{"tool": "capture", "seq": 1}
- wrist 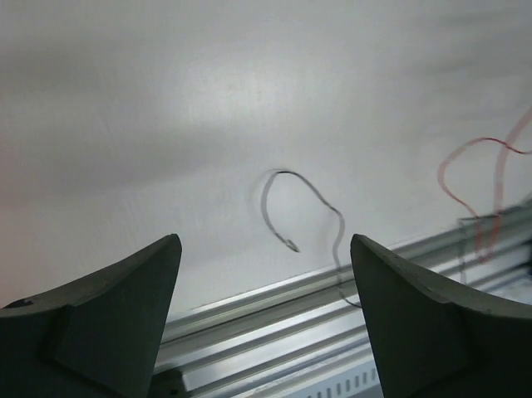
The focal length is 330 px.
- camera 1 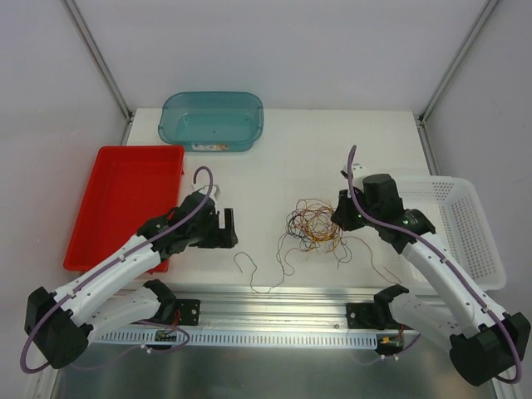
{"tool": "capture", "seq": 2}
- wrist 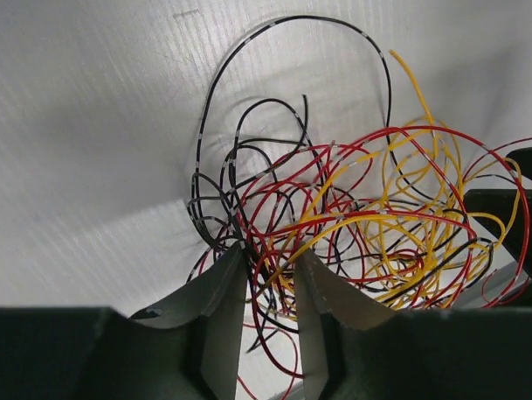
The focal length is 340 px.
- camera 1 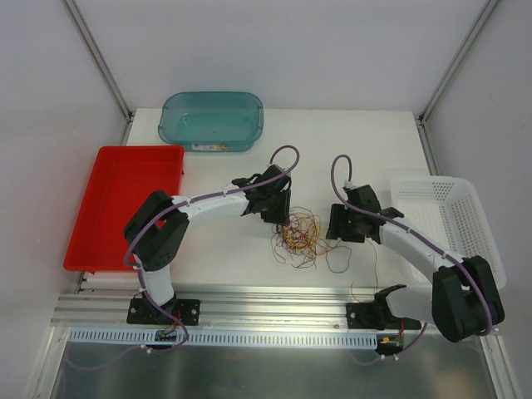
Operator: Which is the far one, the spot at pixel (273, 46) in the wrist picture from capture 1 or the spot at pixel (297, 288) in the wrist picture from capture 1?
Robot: the spot at pixel (297, 288) in the wrist picture from capture 1
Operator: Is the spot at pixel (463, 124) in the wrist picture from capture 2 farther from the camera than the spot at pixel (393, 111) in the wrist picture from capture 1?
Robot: nope
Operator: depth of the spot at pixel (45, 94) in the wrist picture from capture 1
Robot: 19.0 cm
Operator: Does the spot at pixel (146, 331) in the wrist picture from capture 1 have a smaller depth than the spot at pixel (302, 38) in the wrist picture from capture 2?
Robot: yep
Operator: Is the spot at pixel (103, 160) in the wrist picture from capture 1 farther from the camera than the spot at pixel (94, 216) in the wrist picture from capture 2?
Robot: yep
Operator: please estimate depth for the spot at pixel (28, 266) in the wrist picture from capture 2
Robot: 15.5 cm
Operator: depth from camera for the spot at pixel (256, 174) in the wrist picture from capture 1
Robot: 24.2 cm
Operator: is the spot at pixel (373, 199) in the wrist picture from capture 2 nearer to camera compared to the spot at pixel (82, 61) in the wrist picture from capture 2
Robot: nope
